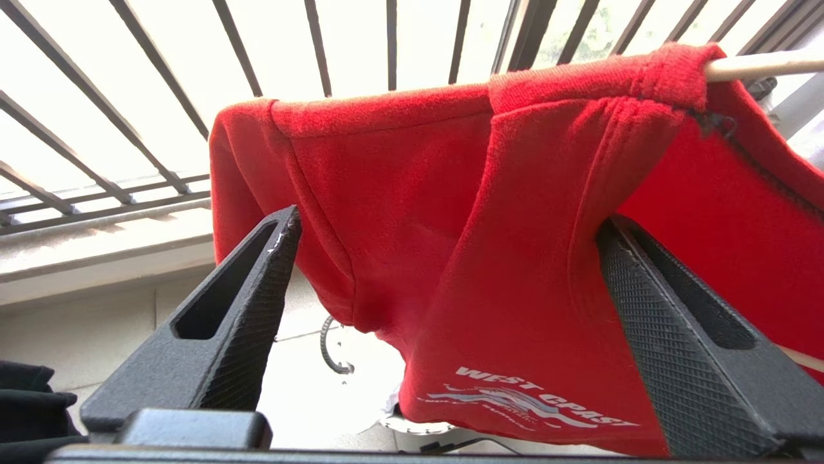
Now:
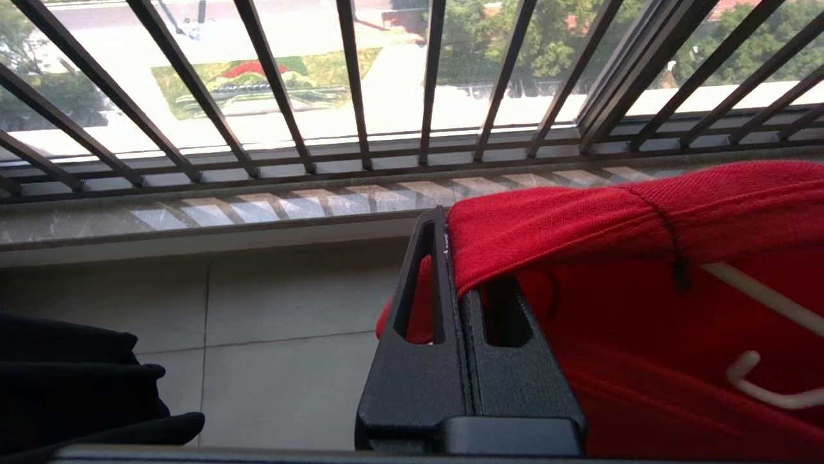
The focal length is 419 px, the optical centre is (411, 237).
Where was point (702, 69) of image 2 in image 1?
[566, 50]
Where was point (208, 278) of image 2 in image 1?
[154, 301]
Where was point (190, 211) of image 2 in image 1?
[123, 234]
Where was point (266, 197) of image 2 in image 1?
[198, 213]
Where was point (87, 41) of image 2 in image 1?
out of view
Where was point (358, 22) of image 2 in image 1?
[245, 35]
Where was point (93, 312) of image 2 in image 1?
[36, 350]
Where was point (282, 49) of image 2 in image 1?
[182, 66]
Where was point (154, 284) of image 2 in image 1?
[99, 315]
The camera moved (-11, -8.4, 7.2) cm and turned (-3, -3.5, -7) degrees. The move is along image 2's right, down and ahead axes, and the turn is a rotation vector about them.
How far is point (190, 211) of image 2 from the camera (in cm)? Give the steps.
In image 1: (123, 234)
Lens distortion: small
Corrected for the turn = (123, 234) rotated by (3, 3.5, 7) degrees = (162, 180)
Disparity in y = 180 − 211 = -31 px
Pixels from centre = 180 − 237 = -57 px
Depth = (focal length × move down − pixels from centre × move ahead) ÷ disparity = (419 × (-8.4) − (-57) × 7.2) ÷ (-31) = (-3519.6 − (-410.4)) ÷ (-31) = -3109.2 ÷ (-31) = 100.3 cm
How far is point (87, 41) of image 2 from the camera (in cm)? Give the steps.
In image 1: out of view, so can't triangulate
Depth ≈ 60.2 cm
